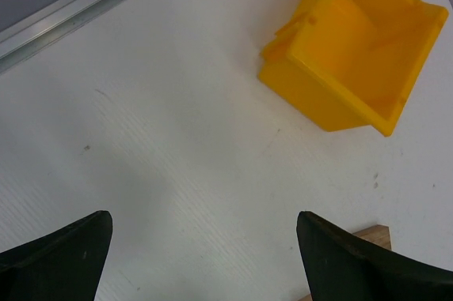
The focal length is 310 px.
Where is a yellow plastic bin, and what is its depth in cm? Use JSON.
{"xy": [348, 57], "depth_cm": 34.6}
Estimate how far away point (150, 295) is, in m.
0.273
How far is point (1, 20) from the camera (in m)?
0.234
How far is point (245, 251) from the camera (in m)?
0.305
